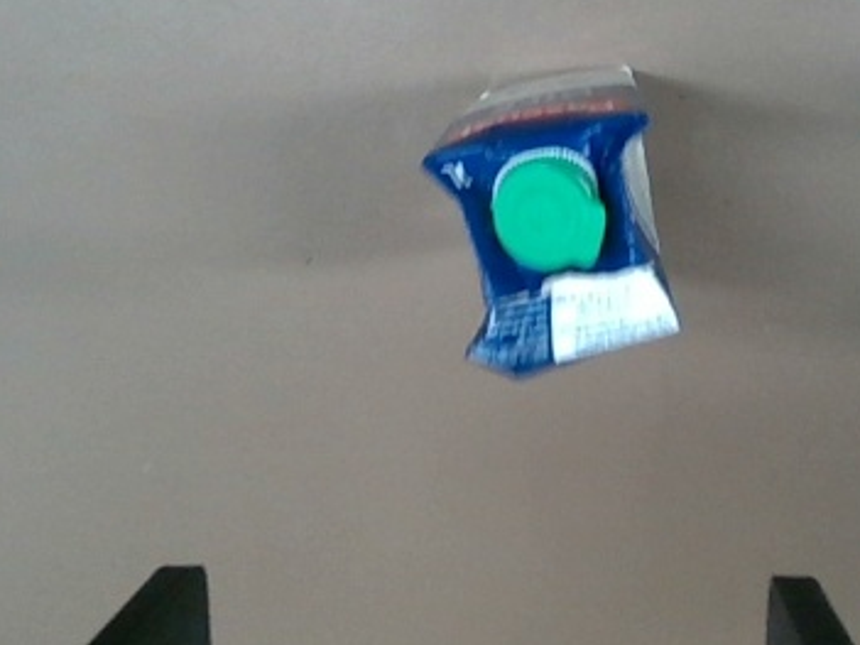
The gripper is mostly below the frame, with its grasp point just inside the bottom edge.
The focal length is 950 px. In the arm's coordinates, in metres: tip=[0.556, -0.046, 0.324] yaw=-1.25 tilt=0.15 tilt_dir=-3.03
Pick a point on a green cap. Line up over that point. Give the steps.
Green cap: at (550, 214)
Going straight down, the gripper lands at: (528, 371)
Error right in the image ≈ 0.007 m
Error up in the image ≈ 0.050 m
Image right, in the arm's axes = (cos(yaw), sin(yaw)) = (cos(-1.25), sin(-1.25)) = (0.315, -0.949)
Image up, in the arm's axes = (-sin(yaw), cos(yaw)) = (0.949, 0.315)
Move = error right × image right + error up × image up = 0.007 × (0.315, -0.949) + 0.050 × (0.949, 0.315) = (0.050, 0.009) m
New position = tip + move = (0.556, -0.046) + (0.050, 0.009) = (0.606, -0.037) m
Length of the move = √(0.050² + 0.009²) = 0.051 m
Lined up to begin with (within 0.02 m)? 0.051 ≥ 0.02, so no
